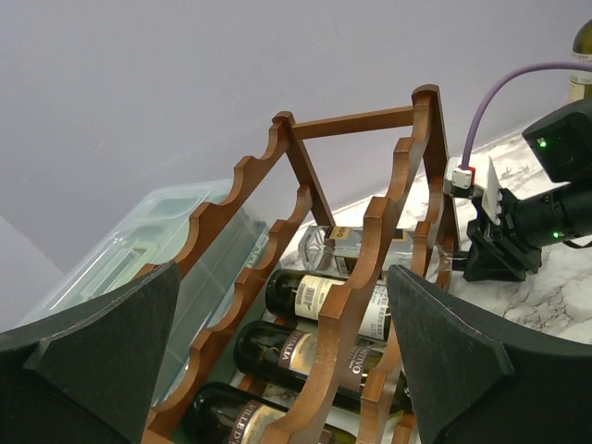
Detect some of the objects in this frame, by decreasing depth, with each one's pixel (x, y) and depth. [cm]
- clear plastic storage box: [156, 229]; 51.5 cm
- dark green wine bottle: [289, 293]; 50.8 cm
- dark green wine bottle: [283, 356]; 42.7 cm
- dark green wine bottle: [219, 413]; 39.6 cm
- wooden wine rack: [343, 309]; 22.6 cm

